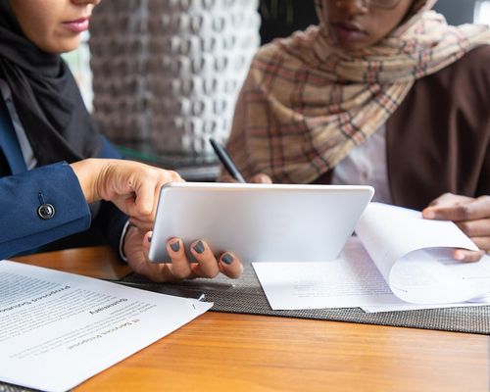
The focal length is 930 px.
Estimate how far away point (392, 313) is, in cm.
91.1
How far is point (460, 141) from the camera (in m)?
1.368
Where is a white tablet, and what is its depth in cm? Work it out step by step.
Pixel: (259, 220)
Edges: (155, 220), (357, 220)
Span in pixels = 357 - 155 = 202 px
Physical span ≈ 20.5 cm
Distance = focal length · physical span / span in pixels = 930 · 20.5 / 202 = 94.4 cm
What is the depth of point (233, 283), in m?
1.006
